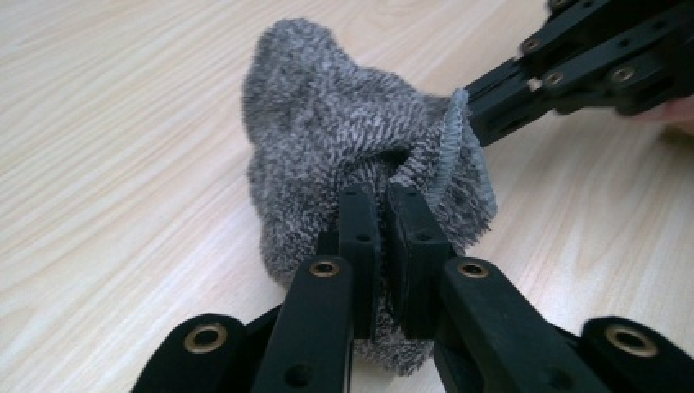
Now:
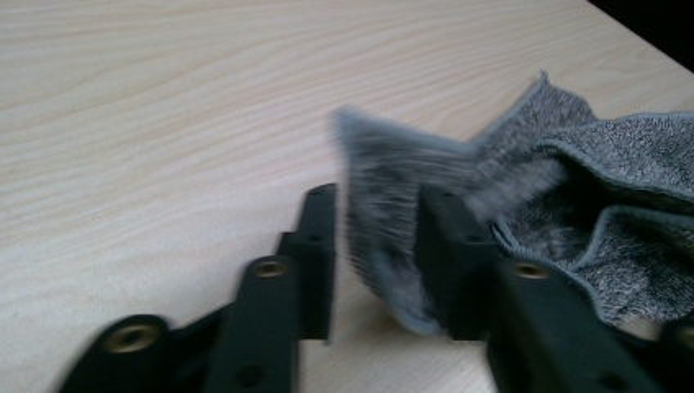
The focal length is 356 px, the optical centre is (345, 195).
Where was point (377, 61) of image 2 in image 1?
[160, 68]
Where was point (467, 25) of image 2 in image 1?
out of view
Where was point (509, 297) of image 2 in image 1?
on the gripper
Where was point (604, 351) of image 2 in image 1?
on the gripper
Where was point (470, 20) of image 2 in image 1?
out of view
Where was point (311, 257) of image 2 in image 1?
on the gripper
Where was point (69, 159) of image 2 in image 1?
out of view
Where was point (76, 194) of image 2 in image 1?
out of view
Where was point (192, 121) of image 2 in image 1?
out of view
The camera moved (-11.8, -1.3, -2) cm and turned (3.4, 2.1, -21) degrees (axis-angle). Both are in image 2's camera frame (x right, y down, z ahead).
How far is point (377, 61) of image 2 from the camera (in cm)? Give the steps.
Same point in image 1: (160, 68)
Lens distortion: small
With the camera's turn undone = (160, 68) rotated by (-3.4, -2.1, 21) degrees = (202, 30)
Shift in x = 202 - 377 = -175 px
Pixels from centre = 202 - 345 = -143 px
Depth = (focal length * move right - pixels from centre * move ahead) / shift = (356 * (-11.8) - (-143) * (-2)) / (-175) = (-4200.8 - 286) / (-175) = -4486.8 / (-175) = 25.6 cm
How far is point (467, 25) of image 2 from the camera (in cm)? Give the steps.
Same point in image 1: out of view, so can't triangulate
Depth ≈ 33.0 cm
